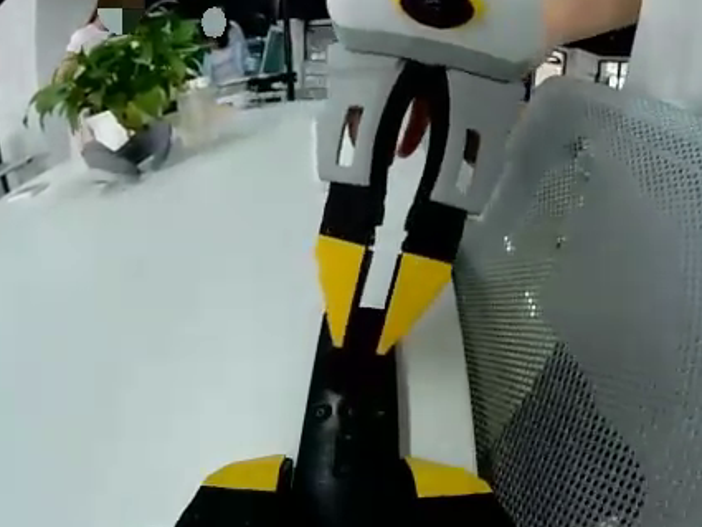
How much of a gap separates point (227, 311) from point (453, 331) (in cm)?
13.5

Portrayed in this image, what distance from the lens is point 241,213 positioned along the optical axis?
0.33 m

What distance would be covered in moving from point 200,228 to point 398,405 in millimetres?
247

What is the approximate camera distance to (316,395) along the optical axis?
0.452ft

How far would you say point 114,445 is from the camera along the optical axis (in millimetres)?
118

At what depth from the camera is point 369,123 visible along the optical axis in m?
0.13

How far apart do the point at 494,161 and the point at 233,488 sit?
148 mm

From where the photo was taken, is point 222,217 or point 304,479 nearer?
point 304,479

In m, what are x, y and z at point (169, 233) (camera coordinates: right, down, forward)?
(-0.173, -0.030, 0.299)

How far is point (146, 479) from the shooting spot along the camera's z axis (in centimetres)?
10.6

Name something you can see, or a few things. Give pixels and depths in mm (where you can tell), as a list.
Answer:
- slim black remote control (347, 471): 109 mm
- broad white table (52, 357)
- leafy potted plant (126, 83): 461 mm

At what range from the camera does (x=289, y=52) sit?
4.883ft

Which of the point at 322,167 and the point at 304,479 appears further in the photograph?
the point at 322,167

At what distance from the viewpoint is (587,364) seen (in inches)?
4.89

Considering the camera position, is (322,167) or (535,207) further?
(535,207)

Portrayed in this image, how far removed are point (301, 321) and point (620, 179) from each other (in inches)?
7.67

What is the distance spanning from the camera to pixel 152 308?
8.08 inches

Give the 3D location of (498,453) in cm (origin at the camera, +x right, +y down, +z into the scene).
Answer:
(7.3, 9.3, 14.3)
